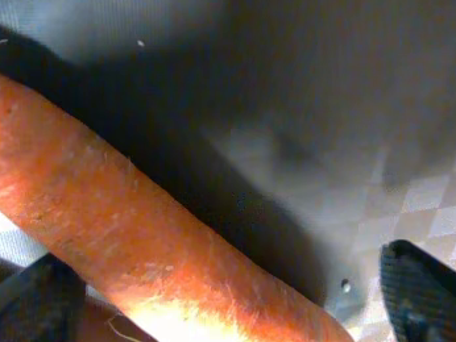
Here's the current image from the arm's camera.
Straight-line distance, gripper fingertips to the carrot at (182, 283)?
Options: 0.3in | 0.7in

0.7in

